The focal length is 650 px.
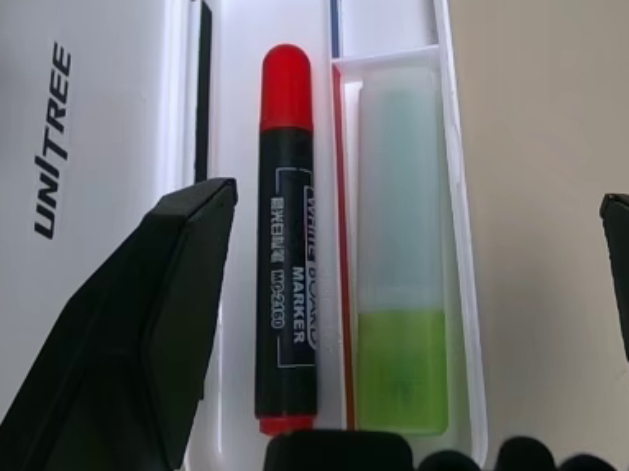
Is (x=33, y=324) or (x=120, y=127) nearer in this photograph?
(x=33, y=324)

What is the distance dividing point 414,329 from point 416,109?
0.072 metres

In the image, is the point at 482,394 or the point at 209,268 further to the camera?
the point at 482,394

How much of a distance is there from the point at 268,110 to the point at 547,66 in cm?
9.3

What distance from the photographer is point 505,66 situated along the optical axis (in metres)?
0.207

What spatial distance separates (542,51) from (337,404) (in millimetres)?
130

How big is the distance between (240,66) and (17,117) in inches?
3.30

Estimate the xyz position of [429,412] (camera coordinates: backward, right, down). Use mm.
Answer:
(-181, 32, 49)

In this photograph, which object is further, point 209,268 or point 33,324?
point 33,324

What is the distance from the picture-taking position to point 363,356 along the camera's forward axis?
0.188 m

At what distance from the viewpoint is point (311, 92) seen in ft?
0.708

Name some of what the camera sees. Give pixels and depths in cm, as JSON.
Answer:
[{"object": "red marker", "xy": [289, 299], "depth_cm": 19.3}, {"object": "green stick", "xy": [401, 283], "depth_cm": 18.9}]

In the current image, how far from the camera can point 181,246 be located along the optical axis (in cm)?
9.8

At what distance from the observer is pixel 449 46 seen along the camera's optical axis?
20.8cm

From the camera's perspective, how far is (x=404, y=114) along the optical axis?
207 mm

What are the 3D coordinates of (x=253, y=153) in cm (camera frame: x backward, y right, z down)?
(-21.8, -2.0, -2.8)

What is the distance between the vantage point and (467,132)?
0.675ft

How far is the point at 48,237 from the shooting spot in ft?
0.560
